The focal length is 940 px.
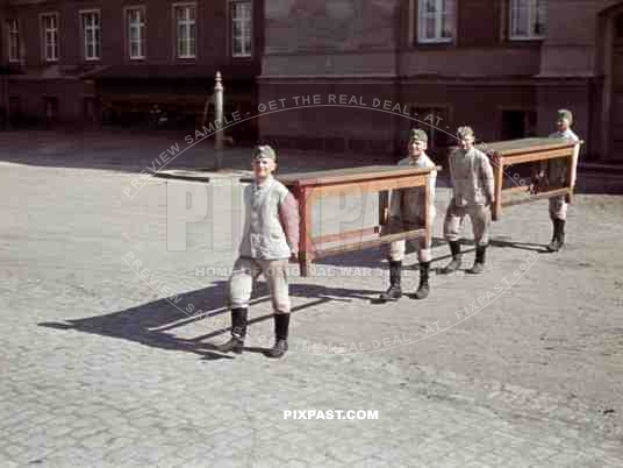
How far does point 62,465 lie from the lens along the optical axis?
5362mm

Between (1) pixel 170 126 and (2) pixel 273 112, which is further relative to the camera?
(1) pixel 170 126

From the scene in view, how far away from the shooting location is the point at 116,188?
18946mm

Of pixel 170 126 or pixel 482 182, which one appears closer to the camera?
pixel 482 182

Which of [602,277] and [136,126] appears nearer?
[602,277]

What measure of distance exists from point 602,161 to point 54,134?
21428mm

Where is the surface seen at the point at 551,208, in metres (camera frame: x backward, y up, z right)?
(-12.36, 0.33, 3.16)

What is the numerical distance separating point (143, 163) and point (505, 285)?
1539 centimetres

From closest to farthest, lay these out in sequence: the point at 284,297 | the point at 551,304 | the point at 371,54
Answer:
the point at 284,297, the point at 551,304, the point at 371,54

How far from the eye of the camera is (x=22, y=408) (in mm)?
6312

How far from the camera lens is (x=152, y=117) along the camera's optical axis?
3440 cm

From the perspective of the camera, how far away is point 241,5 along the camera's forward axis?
30.4 meters

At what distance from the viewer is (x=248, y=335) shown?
322 inches

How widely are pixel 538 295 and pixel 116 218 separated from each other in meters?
7.58

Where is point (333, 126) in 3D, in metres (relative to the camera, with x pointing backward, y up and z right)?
(-25.65, 2.93, 0.59)

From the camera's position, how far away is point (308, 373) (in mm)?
7122

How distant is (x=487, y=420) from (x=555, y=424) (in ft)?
1.40

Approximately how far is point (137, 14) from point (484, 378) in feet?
97.8

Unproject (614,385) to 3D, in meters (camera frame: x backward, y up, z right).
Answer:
(-6.77, -1.10, 2.19)

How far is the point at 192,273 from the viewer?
10.9m

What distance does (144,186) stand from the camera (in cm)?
1919

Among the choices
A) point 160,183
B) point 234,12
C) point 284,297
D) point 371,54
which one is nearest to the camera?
point 284,297

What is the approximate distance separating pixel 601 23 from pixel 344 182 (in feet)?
43.9
